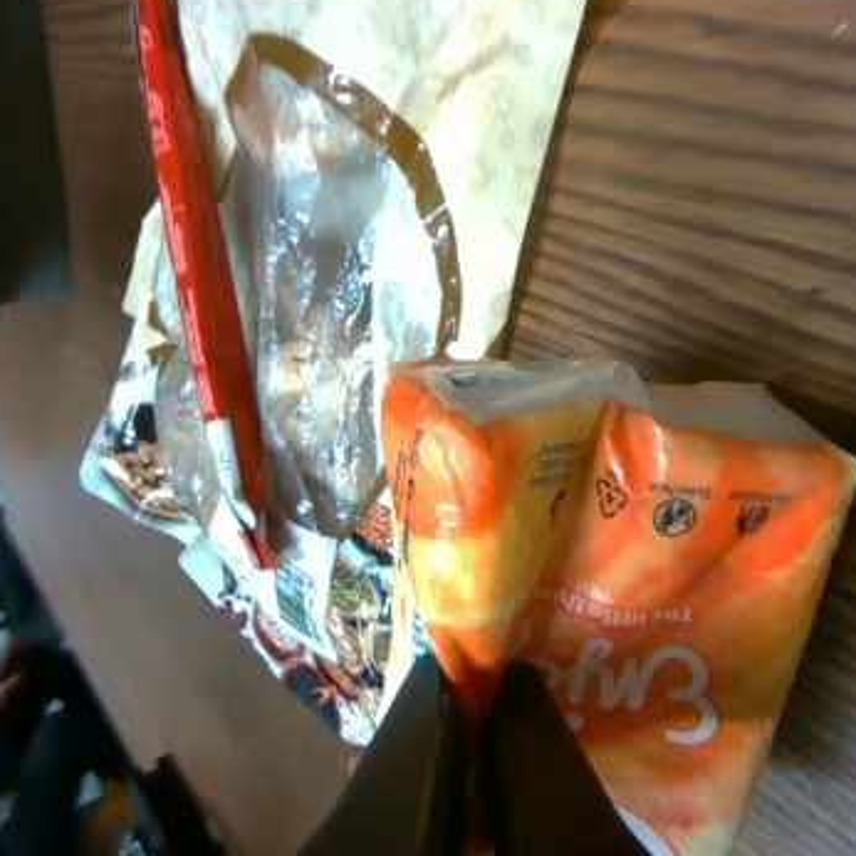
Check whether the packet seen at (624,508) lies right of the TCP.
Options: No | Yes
Yes
